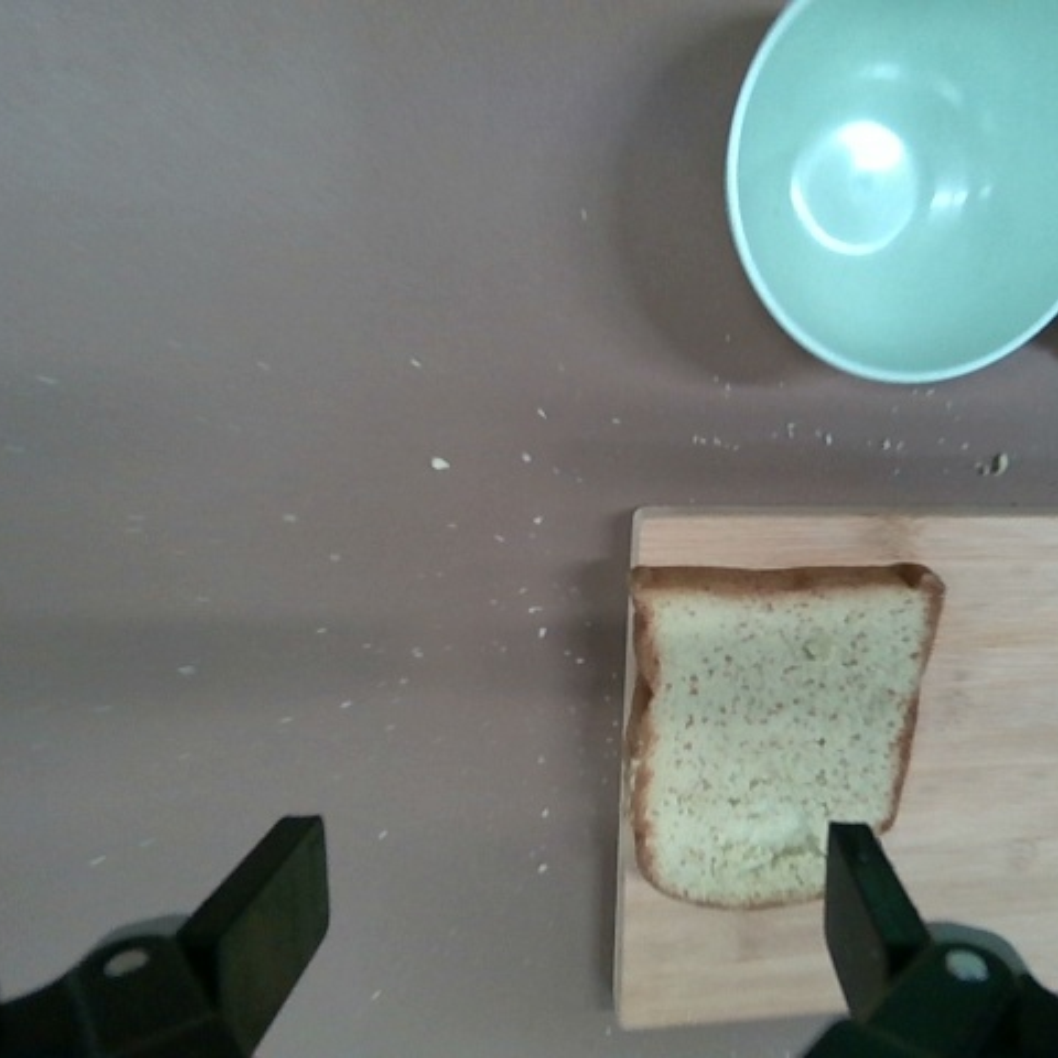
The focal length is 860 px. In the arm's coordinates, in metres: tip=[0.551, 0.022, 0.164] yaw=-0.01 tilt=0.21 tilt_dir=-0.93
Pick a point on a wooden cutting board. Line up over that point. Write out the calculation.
Wooden cutting board: at (1032, 664)
Spot straight below the gripper: (550, 570)
Gap right in the picture ≈ 0.192 m
Gap up in the picture ≈ -0.047 m
Picture right, in the arm's axes = (cos(yaw), sin(yaw)) = (cos(-0.01), sin(-0.01)) = (1.000, -0.010)
Picture up, in the arm's axes = (-sin(yaw), cos(yaw)) = (0.010, 1.000)
Move = gap right × picture right + gap up × picture up = 0.192 × (1.000, -0.010) + (-0.047) × (0.010, 1.000) = (0.192, -0.049) m
Target = tip + move = (0.551, 0.022) + (0.192, -0.049) = (0.743, -0.027) m
Distance to move = √(0.192² + (-0.049)²) = 0.198 m
Lined up before the move (within 0.02 m)? 0.198 ≥ 0.02, so no
